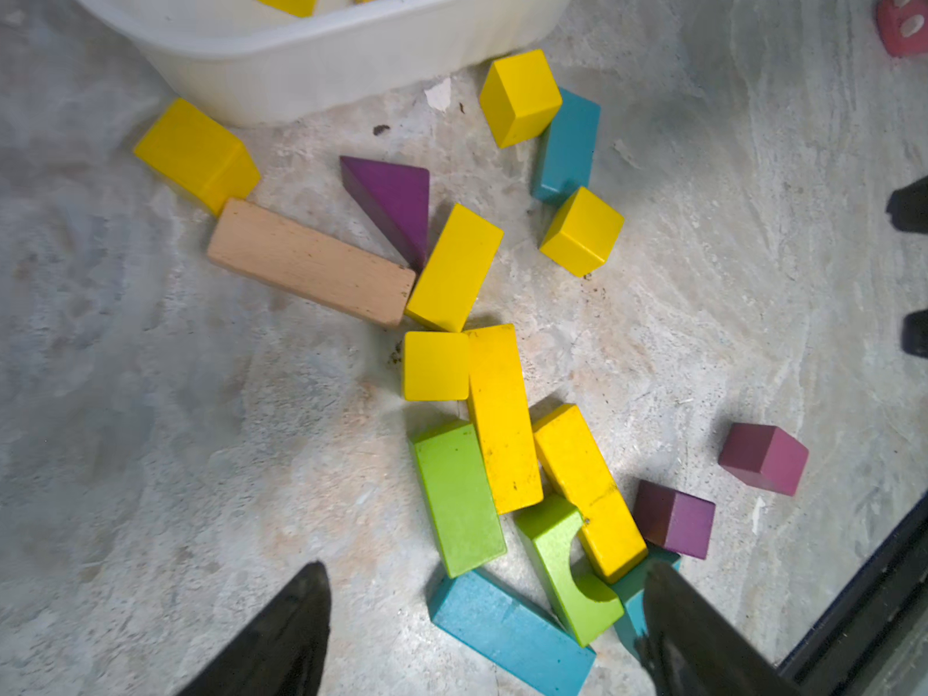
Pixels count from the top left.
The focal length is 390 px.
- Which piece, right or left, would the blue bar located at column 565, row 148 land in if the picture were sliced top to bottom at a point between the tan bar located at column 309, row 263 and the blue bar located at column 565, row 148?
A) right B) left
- A)
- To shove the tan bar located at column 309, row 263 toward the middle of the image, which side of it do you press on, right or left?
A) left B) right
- A)
